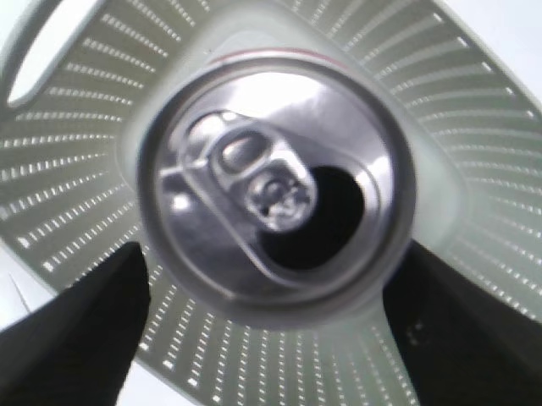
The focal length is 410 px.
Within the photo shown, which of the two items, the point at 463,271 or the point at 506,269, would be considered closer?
the point at 506,269

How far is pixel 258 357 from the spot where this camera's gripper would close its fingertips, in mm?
94

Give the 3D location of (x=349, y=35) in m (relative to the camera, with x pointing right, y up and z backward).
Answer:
(0.036, 0.071, -0.194)

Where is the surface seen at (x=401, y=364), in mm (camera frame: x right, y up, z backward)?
(66, -91, -214)

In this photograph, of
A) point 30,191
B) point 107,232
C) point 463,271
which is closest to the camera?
point 30,191

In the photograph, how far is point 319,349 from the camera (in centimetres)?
23.1

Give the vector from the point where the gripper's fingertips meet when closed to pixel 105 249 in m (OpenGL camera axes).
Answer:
(-0.070, -0.001, -0.057)

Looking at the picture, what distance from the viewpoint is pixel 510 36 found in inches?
8.49

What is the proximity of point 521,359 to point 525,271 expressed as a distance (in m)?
0.15

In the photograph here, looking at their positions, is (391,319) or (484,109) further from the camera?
(484,109)

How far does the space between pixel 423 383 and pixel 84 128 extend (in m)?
0.16

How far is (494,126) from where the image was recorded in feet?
0.60

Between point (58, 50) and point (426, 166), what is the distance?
197 mm

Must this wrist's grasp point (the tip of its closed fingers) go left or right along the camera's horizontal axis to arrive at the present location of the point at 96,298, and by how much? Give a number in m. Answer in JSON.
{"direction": "left", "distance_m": 0.036}

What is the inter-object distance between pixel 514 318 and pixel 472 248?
152mm

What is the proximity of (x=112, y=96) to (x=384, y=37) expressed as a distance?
0.12m

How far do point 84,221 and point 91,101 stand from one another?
2.00 inches

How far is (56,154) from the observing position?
0.17 meters

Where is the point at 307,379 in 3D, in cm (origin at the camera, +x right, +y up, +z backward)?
(1.7, -9.4, -20.6)

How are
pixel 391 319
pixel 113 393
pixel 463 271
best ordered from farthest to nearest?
pixel 463 271 → pixel 391 319 → pixel 113 393

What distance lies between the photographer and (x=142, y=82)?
0.20 m

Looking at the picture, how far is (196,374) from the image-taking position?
0.536 ft

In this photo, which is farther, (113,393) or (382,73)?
(382,73)

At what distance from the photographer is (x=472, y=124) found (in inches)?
7.58

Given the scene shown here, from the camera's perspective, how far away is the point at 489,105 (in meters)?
0.18

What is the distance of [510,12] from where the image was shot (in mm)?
213

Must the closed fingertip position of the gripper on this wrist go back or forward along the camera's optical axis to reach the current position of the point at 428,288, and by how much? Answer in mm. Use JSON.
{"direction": "back", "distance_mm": 26}
